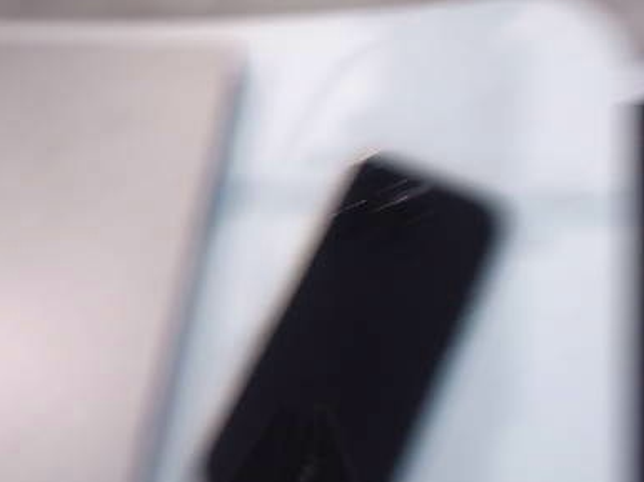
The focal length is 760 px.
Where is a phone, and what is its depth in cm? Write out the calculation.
Position in the image: (361, 337)
Opposite edges: (284, 314), (430, 378)
Span in the image = sqrt((430 - 284)^2 + (378 - 314)^2) = 159 px
Actual span ≈ 7.0 cm
Depth = focal length * actual span / span in the image = 760 * 7.0 / 159 = 33.5 cm
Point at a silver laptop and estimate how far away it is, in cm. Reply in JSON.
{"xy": [24, 170], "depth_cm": 37.0}
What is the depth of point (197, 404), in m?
0.334
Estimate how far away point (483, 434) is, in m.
0.317
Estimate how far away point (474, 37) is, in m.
0.393
